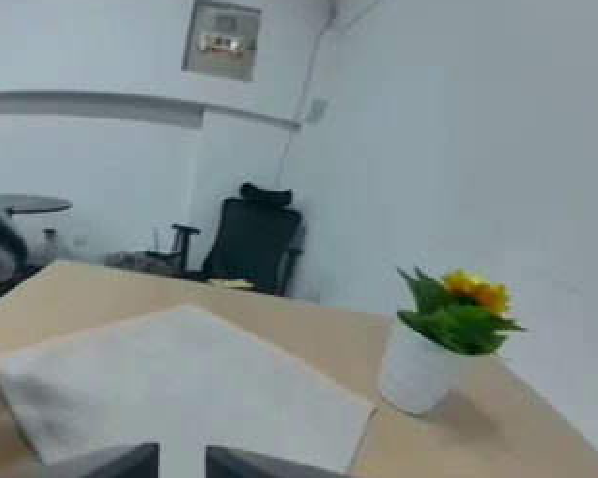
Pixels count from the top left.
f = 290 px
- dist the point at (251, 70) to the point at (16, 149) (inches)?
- 72.3 in
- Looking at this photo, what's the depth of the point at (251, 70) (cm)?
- 193.9 cm
